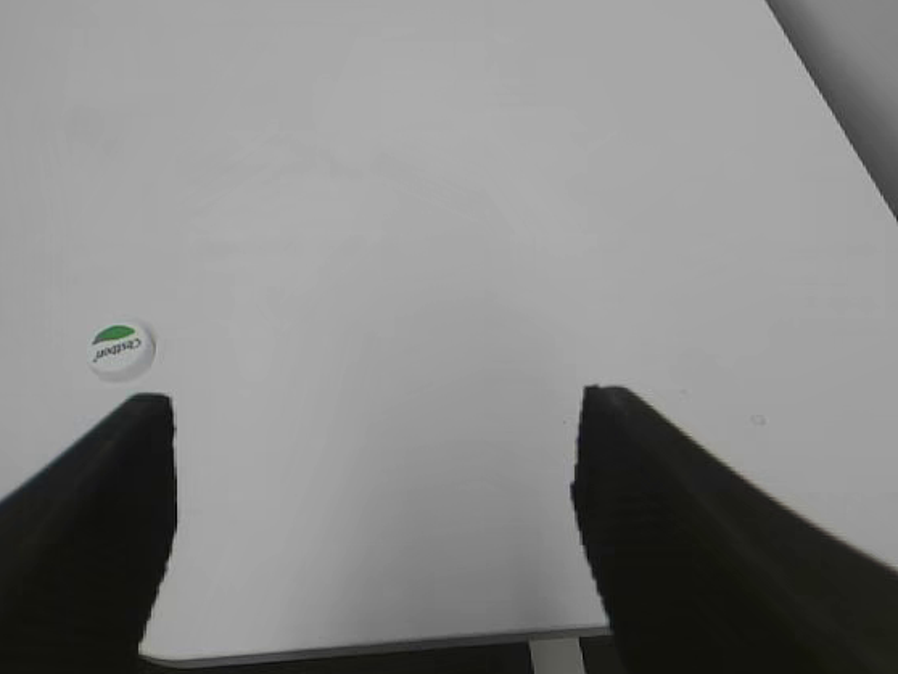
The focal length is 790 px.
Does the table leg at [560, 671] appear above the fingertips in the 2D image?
no
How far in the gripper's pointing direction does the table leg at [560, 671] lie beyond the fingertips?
5.4 in
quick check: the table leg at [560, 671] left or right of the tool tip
right
